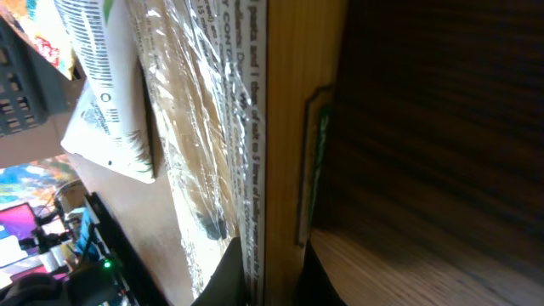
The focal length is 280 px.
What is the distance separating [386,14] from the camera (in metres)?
0.07

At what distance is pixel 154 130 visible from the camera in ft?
0.66

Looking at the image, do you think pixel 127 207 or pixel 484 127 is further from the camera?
pixel 127 207

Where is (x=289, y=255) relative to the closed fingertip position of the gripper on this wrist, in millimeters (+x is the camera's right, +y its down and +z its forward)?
(5, -9, -26)

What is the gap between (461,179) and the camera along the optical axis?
0.07m

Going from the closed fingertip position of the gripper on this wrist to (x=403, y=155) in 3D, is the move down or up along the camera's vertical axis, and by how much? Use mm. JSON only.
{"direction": "up", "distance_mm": 34}

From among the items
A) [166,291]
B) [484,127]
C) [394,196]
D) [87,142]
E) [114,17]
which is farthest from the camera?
[166,291]

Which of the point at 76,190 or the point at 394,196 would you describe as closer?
the point at 394,196

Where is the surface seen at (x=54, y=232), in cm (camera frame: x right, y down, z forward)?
(-153.9, 57.7, 195.6)

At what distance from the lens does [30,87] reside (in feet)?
1.29

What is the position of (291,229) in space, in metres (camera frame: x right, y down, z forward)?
(0.005, 0.019, 0.067)

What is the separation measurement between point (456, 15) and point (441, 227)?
2.01 inches

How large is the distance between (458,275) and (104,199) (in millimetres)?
537

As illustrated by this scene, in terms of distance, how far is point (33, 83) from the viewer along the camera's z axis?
0.40 m

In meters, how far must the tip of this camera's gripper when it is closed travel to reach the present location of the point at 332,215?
0.03

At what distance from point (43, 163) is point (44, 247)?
2.475 ft

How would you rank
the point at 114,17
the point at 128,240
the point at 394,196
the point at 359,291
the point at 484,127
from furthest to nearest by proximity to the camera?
the point at 128,240 > the point at 114,17 > the point at 359,291 > the point at 394,196 > the point at 484,127

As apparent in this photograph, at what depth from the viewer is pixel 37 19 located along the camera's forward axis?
0.649 ft

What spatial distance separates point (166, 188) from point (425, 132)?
0.20m

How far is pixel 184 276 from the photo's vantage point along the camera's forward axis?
268mm

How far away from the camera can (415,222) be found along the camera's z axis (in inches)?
3.03

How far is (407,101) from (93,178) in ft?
1.87

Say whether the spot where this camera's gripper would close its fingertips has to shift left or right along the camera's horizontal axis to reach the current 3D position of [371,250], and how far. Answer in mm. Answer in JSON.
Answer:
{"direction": "right", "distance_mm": 34}

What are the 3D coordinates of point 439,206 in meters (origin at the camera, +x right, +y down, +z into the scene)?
(0.044, 0.014, 0.071)

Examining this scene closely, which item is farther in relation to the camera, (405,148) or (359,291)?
(359,291)

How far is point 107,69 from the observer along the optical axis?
15.7 centimetres

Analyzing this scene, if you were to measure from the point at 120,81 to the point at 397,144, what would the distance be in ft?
0.52
